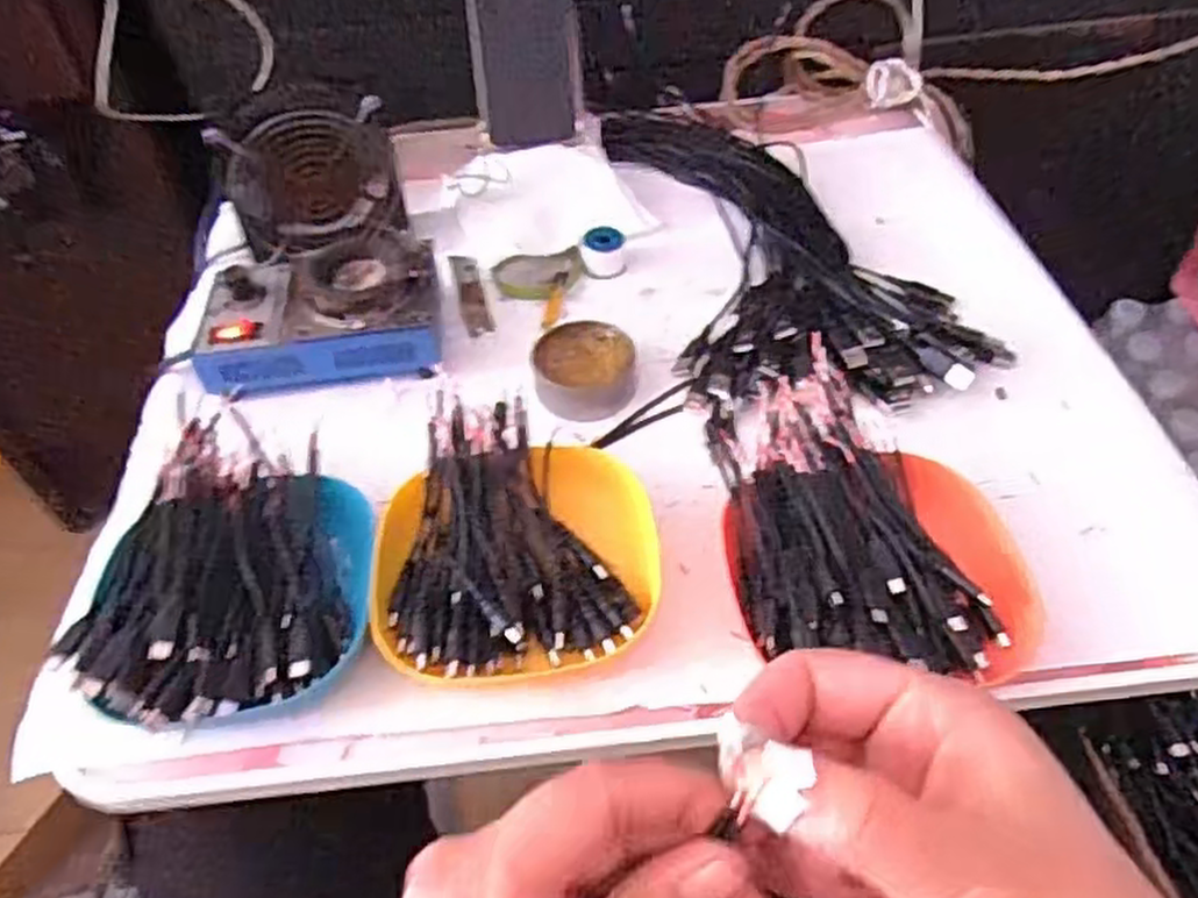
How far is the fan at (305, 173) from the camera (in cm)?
64.4
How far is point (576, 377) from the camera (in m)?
0.548
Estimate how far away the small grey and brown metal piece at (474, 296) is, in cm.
64.4
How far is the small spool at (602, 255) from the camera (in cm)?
64.4
